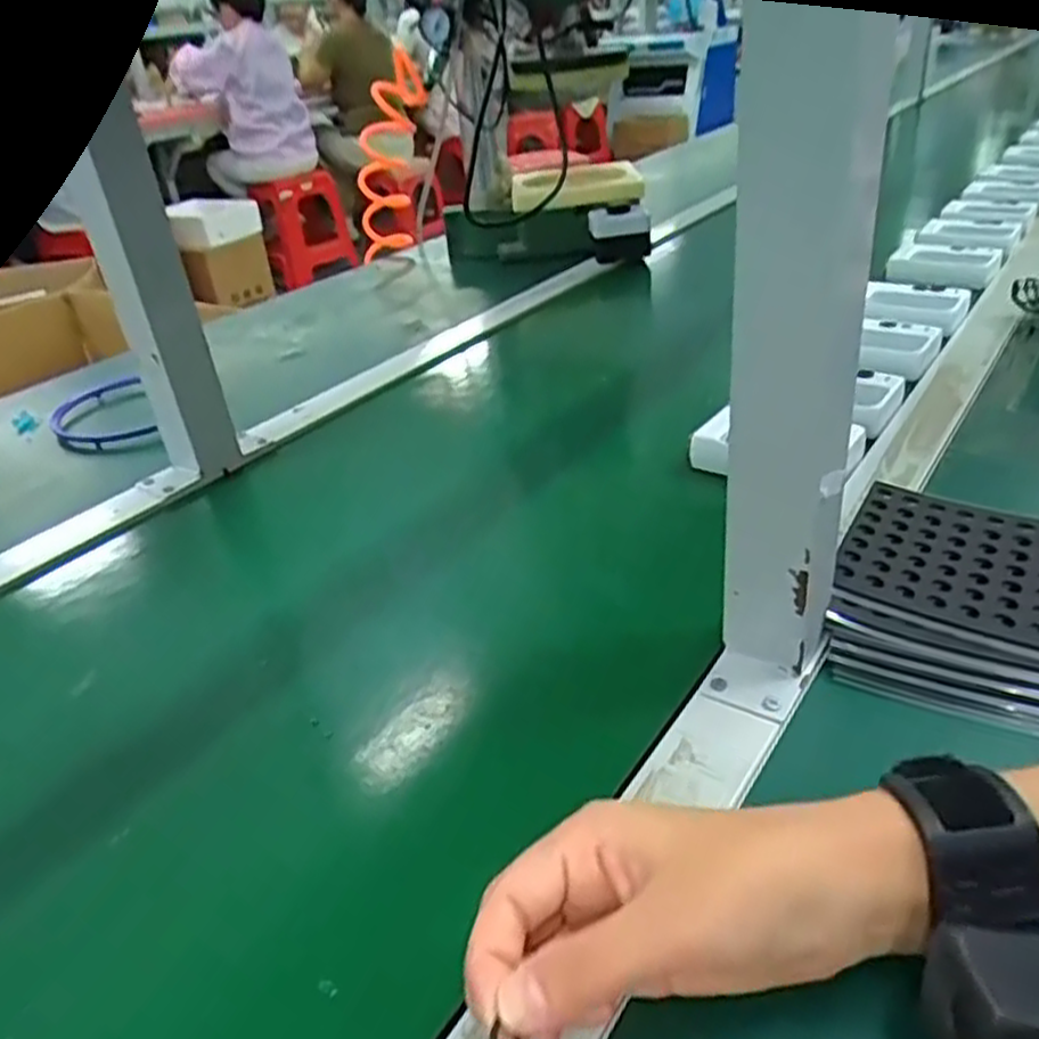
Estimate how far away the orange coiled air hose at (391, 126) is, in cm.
91.5
